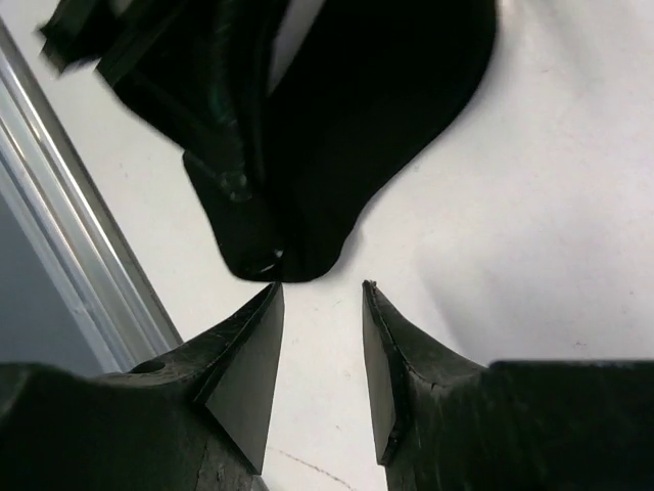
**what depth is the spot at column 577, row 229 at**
Roughly 0.182m.

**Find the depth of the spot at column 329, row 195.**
Maybe 0.222m.

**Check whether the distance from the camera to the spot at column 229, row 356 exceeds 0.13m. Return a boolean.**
False

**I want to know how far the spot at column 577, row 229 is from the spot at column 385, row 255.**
Best guess: 0.093m.

